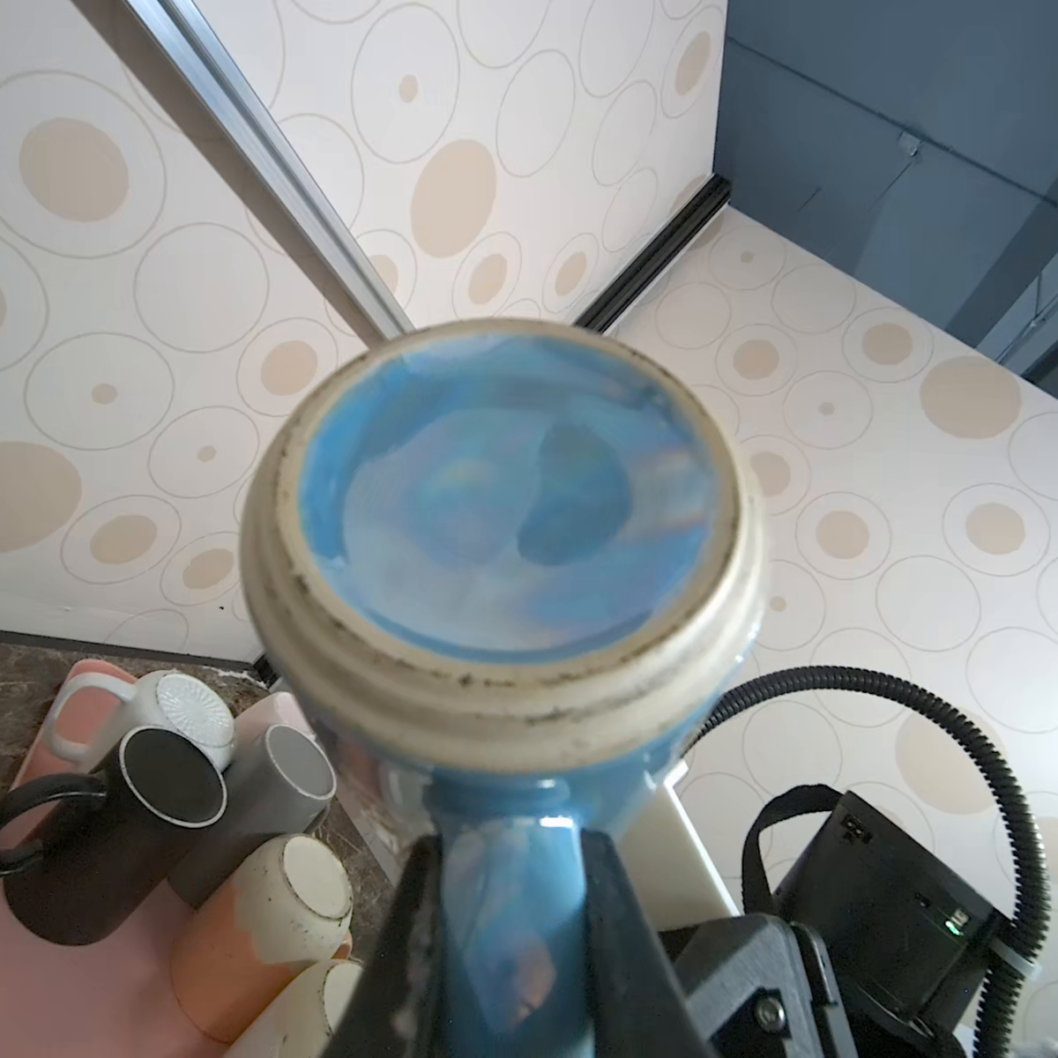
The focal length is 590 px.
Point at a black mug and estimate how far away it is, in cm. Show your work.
Pixel: (130, 817)
Edges: (50, 776), (158, 884)
Span in the image = √((158 − 50)² + (884 − 776)²) = 153 px
Actual span ≈ 9.5 cm
Distance from the camera = focal length × actual span ÷ span in the image = 590 × 9.5 ÷ 153 = 36.6 cm
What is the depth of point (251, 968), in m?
0.39
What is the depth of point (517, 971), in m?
0.07
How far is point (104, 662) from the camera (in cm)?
54.9
